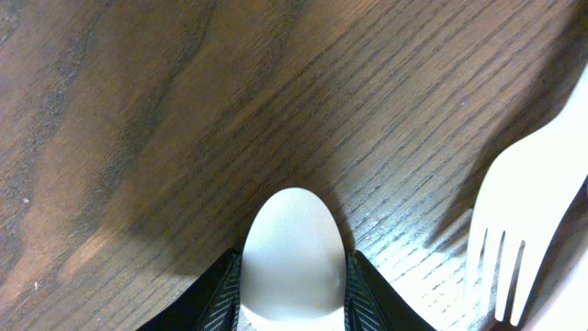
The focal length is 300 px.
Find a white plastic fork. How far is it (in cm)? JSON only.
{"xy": [536, 176], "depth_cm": 8.5}
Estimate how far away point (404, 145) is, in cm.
8.8
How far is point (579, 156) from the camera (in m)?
0.084
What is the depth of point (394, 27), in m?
0.081
